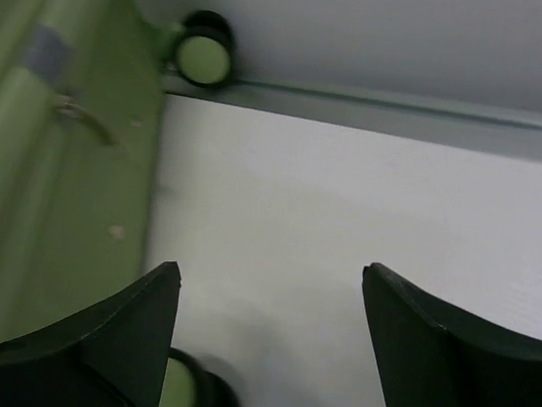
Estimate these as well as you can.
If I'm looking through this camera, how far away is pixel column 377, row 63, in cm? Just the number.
30.2
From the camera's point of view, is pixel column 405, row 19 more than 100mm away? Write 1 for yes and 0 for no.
1
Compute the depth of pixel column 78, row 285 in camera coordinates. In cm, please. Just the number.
20.5
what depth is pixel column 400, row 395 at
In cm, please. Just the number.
10.7
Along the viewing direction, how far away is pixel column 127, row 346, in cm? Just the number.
9.8
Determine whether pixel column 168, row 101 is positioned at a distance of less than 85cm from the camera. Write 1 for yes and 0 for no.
1
